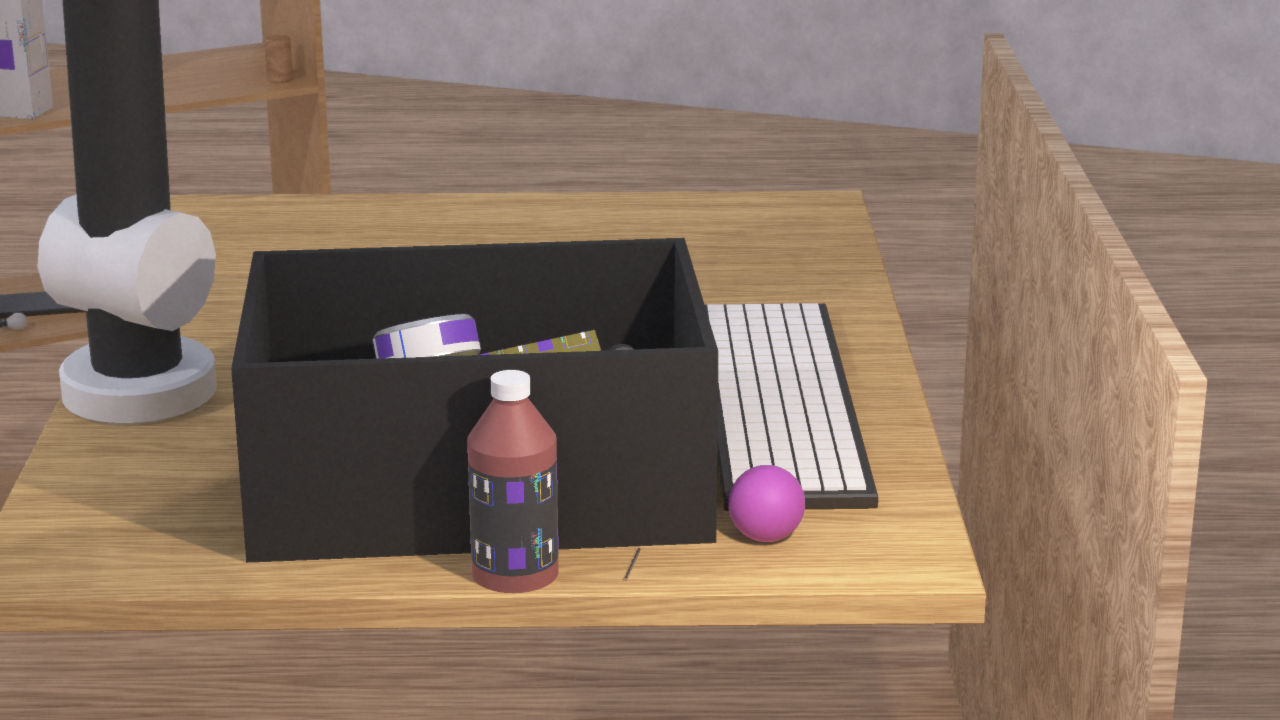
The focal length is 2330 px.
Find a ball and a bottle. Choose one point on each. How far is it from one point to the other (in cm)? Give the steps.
Ball: at (766, 503), depth: about 186.7 cm
Bottle: at (513, 491), depth: about 179.0 cm
Offset across the image: about 19.9 cm
Depth offset = 186.7 - 179.0 = 7.7 cm
Straight-line distance = sqrt(offset across the image^2 + depth offset^2) = sqrt(19.9^2 + 7.7^2) = 21.3 cm
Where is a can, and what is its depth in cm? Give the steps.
Pixel: (429, 338)
Edge pixels: (373, 341), (476, 333)
Size in pixels = sqrt((476 - 373)^2 + (341 - 333)^2) = 103 px
True size: about 8.4 cm
Distance from the camera = focal length * true size / size in pixels = 2330 * 8.4 / 103 = 190.0 cm
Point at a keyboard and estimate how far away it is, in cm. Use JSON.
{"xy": [788, 403], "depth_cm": 211.5}
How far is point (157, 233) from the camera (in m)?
2.063
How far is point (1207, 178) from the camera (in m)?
4.731
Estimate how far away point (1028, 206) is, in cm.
237.8
